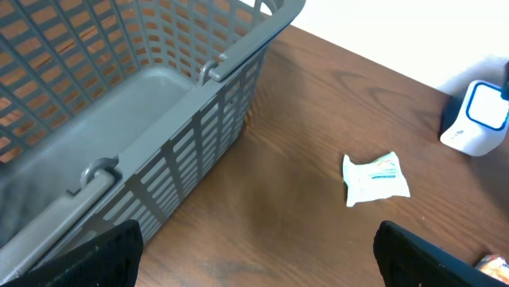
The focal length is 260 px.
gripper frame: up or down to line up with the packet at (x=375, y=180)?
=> down
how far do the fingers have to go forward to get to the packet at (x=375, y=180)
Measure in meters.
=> ~0.293 meters
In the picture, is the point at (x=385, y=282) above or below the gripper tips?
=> below
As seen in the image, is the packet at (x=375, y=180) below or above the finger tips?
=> above
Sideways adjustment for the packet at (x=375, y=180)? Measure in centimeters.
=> 20.1 centimeters right
